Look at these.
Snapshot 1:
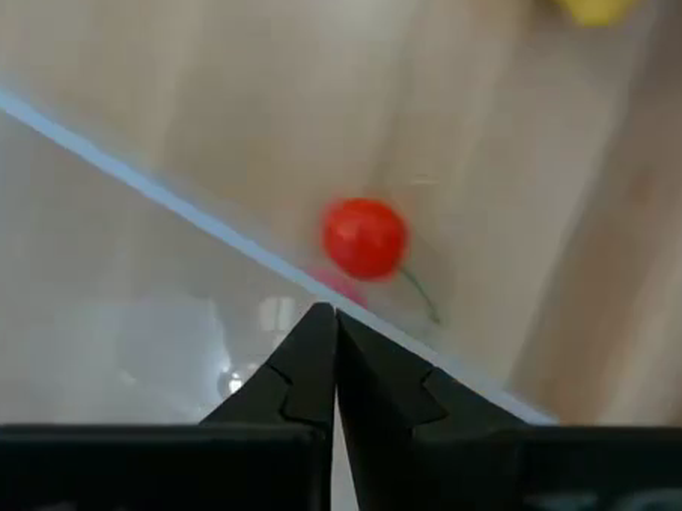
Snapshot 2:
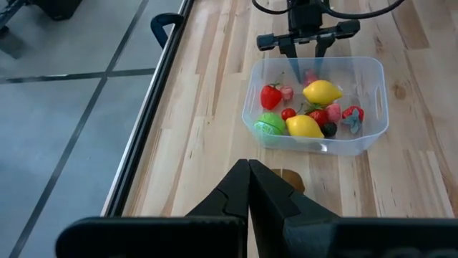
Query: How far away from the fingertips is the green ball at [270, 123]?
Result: ~28.6 centimetres
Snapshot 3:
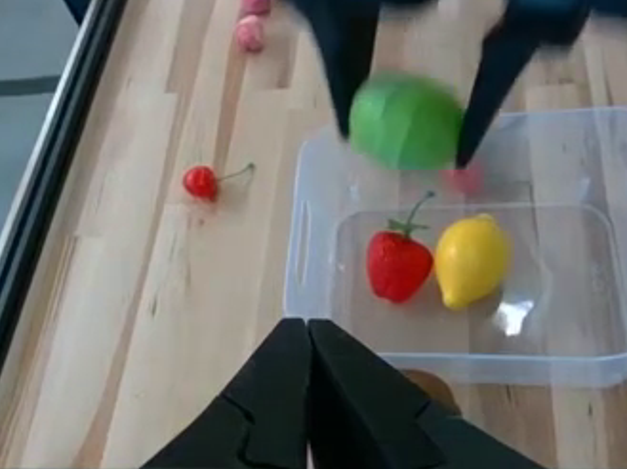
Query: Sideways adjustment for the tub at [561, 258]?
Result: 17.4 centimetres right
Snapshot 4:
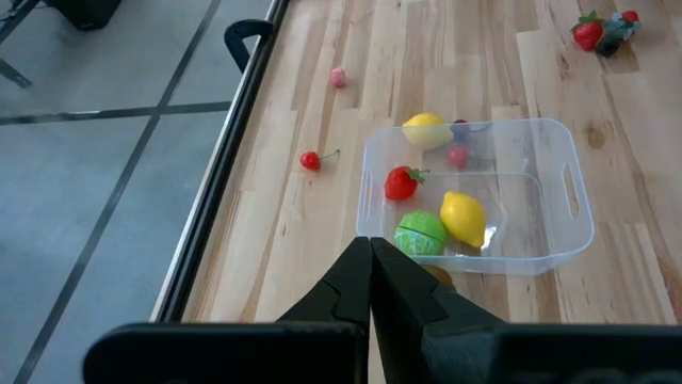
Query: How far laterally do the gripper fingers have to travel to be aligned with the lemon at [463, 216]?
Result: 11.1 centimetres right
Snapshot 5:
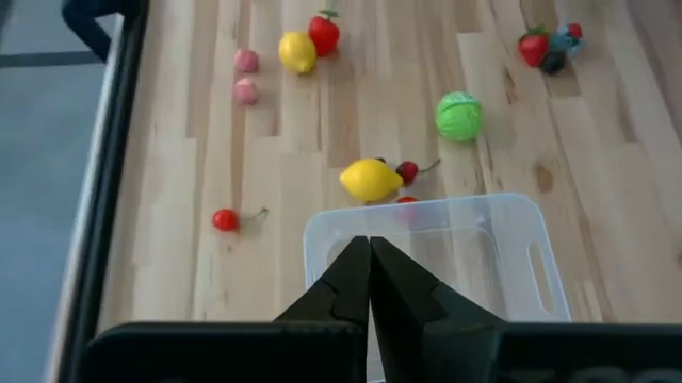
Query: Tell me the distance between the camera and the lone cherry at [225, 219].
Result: ~34.9 centimetres
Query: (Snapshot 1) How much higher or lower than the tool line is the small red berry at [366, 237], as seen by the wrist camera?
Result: 0.8 centimetres up
